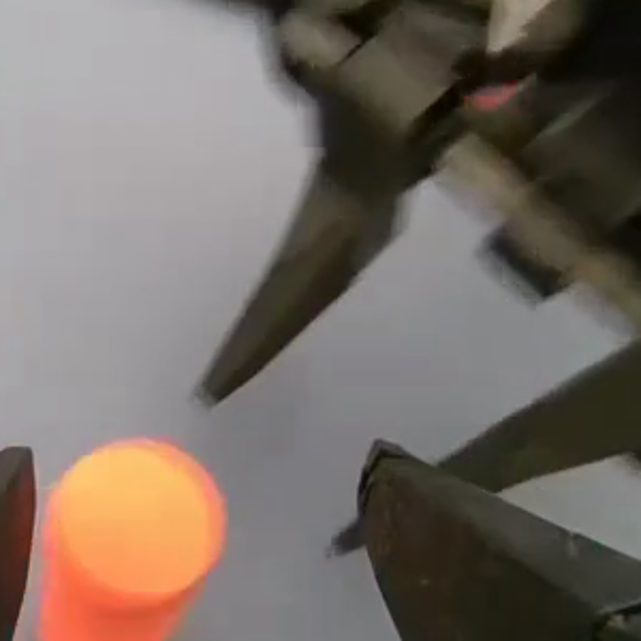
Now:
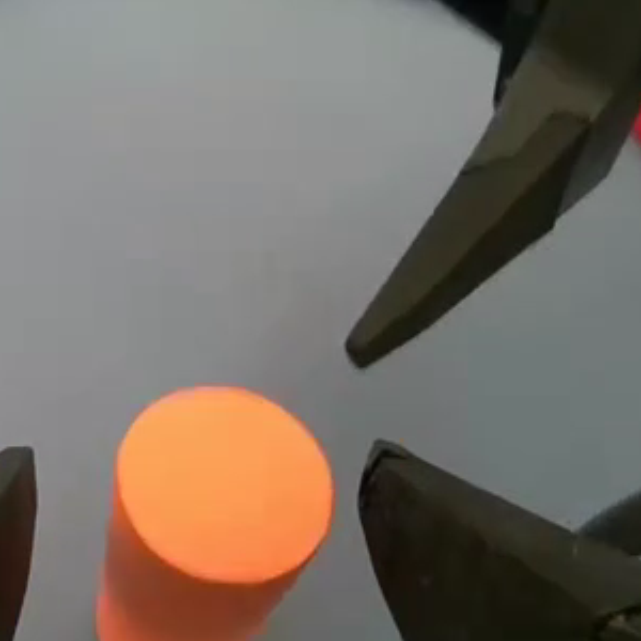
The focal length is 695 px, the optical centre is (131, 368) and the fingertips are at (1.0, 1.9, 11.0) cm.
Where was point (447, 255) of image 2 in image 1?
[267, 320]
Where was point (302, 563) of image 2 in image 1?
[198, 579]
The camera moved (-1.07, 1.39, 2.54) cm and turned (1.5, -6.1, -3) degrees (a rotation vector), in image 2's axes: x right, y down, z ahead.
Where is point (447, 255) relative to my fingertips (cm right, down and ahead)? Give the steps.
In image 1: (267, 320)
Lens distortion: small
Without the rotation = (267, 320) rotated by (-1.5, 6.1, 3) degrees = (347, 347)
Shift in x = 347 - 447 = -100 px
Pixels from centre = 347 - 131 = 216 px
Depth = (focal length · move right - pixels from centre · move ahead) / shift = (695 · (-1.07) - 216 · 2.54) / (-100) = (-743.65 - 548.64) / (-100) = -1292.29 / (-100) = 12.9 cm
Right of the camera = (x - centre x) · depth / focal length = (447 - 131) · 12.9 / 695 = 5.9 cm
Down from the camera = (y - centre y) · depth / focal length = (255 - 368) · 12.9 / 695 = -2.1 cm
Offset = (right, down, depth) - fingertips = (5.9, -2.1, 12.9) - (1.0, 1.9, 11.0) = (4.9, -4.0, 1.9) cm
Between the fingers? no
